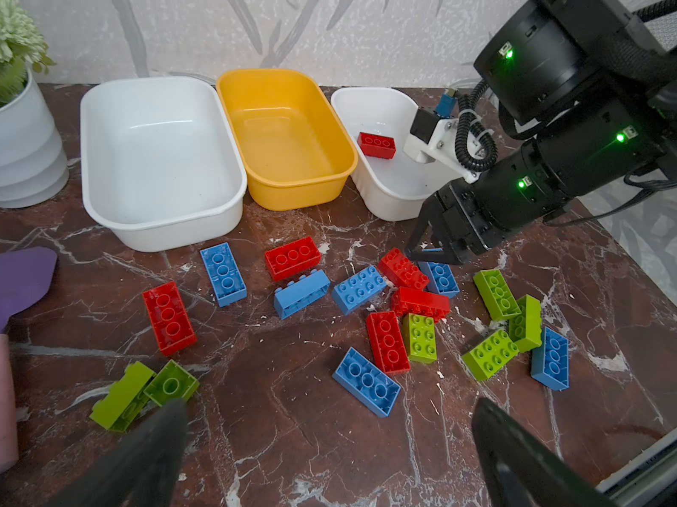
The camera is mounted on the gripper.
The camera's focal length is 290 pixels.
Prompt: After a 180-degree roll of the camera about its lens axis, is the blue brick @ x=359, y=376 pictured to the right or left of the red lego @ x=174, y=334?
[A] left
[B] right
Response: A

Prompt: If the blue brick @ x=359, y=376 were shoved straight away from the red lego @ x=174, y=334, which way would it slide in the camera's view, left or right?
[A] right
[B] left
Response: A

